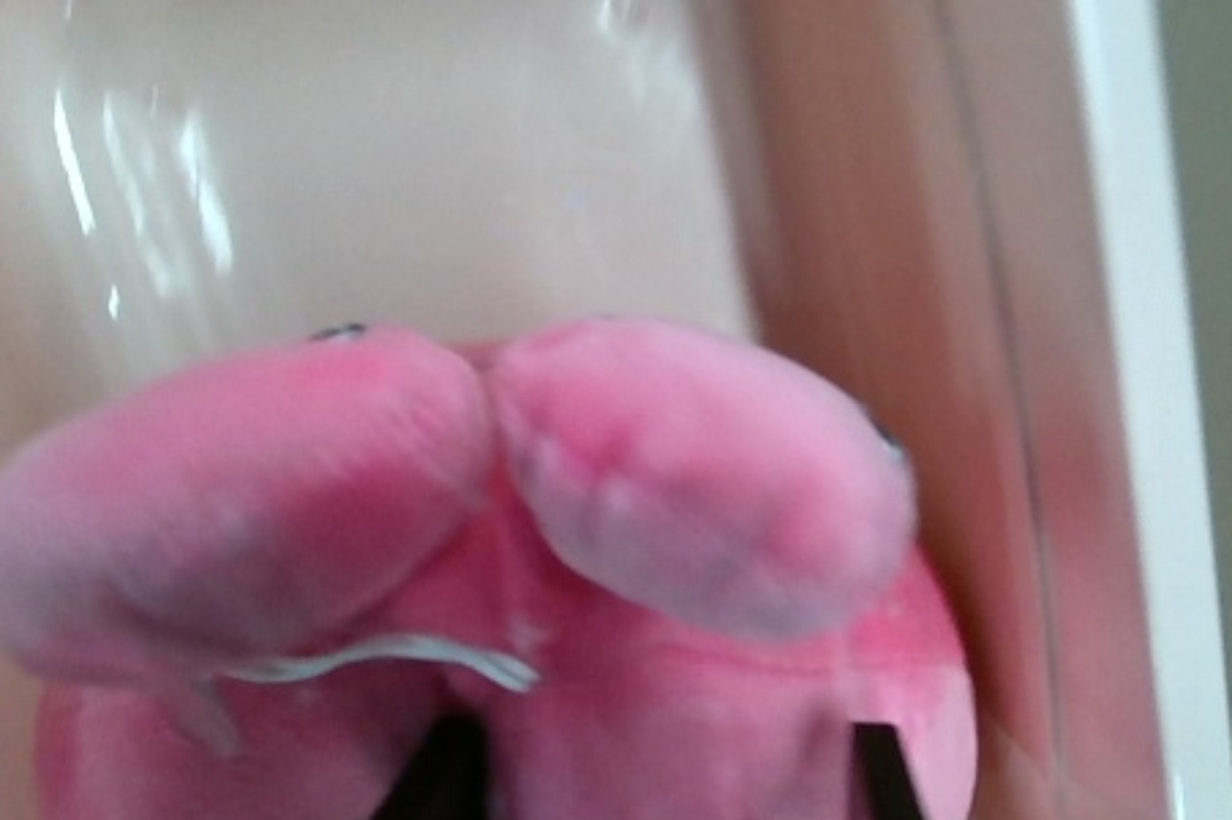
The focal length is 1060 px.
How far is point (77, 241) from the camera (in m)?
0.250
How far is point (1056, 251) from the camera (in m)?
0.170
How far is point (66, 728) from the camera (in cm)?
16.2
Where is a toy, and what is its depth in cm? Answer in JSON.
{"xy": [617, 540], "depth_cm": 13.8}
